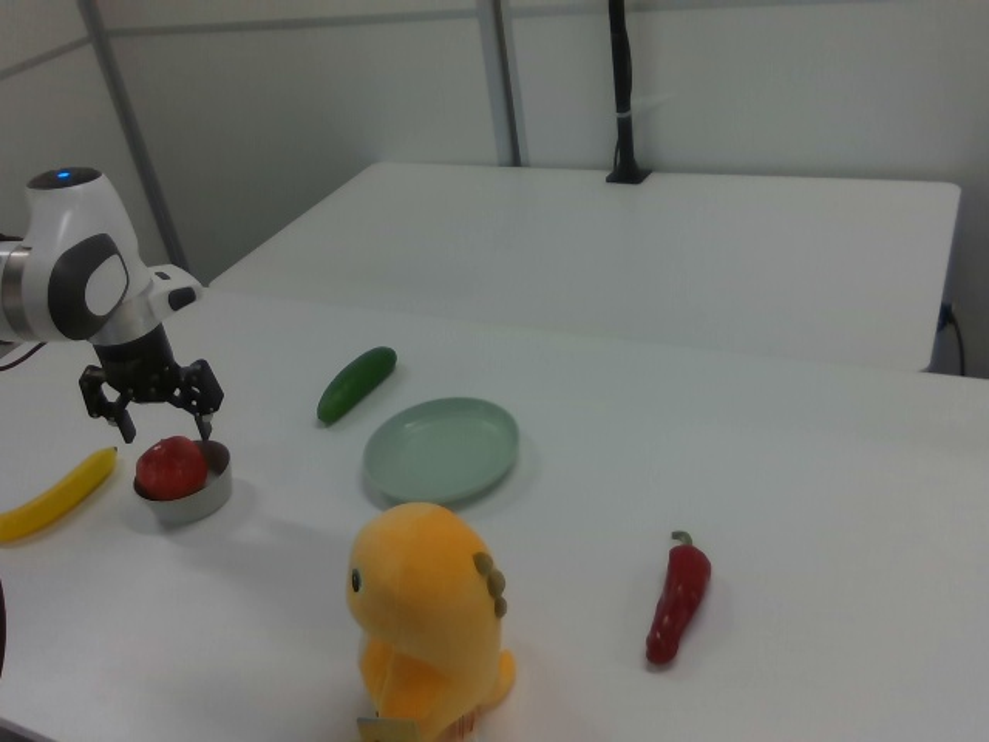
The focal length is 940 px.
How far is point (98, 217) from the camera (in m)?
0.911
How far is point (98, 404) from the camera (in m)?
1.087
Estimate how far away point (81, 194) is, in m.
0.895
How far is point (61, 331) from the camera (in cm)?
86.9
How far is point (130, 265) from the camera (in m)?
0.966
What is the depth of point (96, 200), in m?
0.909
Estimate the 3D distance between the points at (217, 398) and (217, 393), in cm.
0.6
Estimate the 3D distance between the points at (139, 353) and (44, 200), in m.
0.197
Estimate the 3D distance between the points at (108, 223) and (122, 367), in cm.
17.1
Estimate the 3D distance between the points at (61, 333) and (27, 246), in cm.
8.6
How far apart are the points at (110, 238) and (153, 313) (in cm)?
10.6
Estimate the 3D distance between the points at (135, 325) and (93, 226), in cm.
12.5
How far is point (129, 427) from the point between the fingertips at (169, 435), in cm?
4.7
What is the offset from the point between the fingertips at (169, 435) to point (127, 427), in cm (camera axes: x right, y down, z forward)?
-4.5, -1.0, -1.3
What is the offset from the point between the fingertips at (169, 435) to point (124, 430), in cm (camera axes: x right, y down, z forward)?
-4.7, -0.7, -1.9
